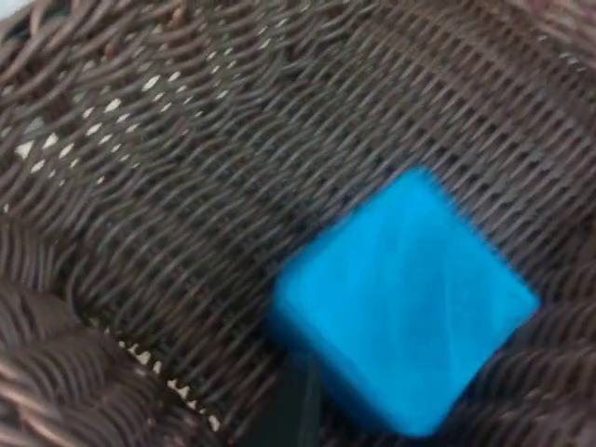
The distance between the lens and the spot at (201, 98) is 206 mm.
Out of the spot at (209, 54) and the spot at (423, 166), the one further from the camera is the spot at (423, 166).
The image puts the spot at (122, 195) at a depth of 197 mm.
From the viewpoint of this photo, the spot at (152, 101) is 190 mm away.
